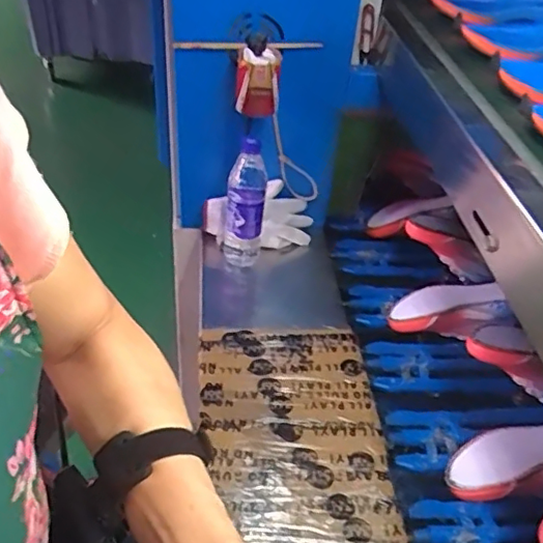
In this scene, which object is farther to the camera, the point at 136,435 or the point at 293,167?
the point at 293,167

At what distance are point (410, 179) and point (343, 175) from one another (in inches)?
8.02

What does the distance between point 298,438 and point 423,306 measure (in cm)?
33.7

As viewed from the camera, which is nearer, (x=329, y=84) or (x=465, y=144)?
(x=465, y=144)

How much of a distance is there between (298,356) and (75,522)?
1.753ft

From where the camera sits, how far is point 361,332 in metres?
0.982

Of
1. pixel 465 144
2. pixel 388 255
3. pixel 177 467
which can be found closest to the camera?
pixel 177 467

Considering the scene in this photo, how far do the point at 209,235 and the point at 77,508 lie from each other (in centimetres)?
74.9

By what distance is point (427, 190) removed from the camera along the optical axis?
123.9cm

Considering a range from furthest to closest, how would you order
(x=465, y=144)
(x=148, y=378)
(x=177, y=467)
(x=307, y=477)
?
1. (x=307, y=477)
2. (x=465, y=144)
3. (x=148, y=378)
4. (x=177, y=467)

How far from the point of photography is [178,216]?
1109 mm

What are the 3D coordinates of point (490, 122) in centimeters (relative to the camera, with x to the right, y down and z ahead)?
(24.7, -16.7, 67.2)

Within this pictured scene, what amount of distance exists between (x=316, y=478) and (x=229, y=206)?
45.5 centimetres

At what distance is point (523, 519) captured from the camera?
0.719 m

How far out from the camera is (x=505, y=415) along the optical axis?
0.833m

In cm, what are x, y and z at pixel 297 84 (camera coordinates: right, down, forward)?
(4.4, -30.9, 99.0)

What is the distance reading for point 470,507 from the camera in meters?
0.737

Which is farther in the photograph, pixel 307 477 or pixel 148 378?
pixel 307 477

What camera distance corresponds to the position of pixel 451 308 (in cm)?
94.4

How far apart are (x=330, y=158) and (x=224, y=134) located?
0.714ft

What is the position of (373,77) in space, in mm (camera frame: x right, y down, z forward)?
(164, -312, 962)

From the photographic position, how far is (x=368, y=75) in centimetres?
96.5

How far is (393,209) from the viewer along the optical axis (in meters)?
1.178
